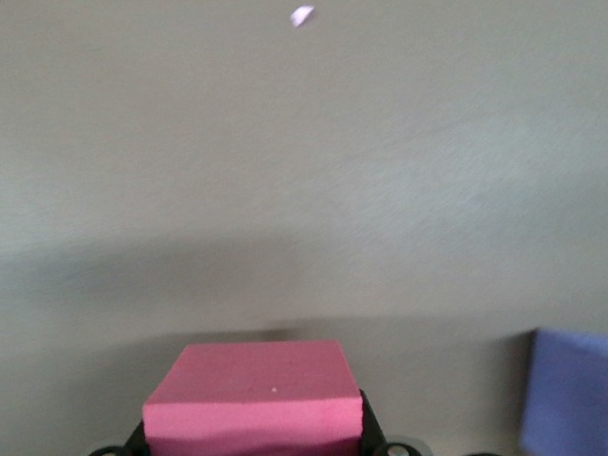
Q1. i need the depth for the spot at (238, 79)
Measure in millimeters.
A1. 220 millimeters

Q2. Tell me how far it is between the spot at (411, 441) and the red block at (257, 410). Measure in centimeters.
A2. 13.5 centimeters

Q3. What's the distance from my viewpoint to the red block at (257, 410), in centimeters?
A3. 11.7 centimeters

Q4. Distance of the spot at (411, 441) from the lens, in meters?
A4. 0.219 meters

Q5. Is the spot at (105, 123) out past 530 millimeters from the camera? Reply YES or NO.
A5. NO

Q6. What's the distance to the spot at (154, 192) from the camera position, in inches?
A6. 8.6 inches

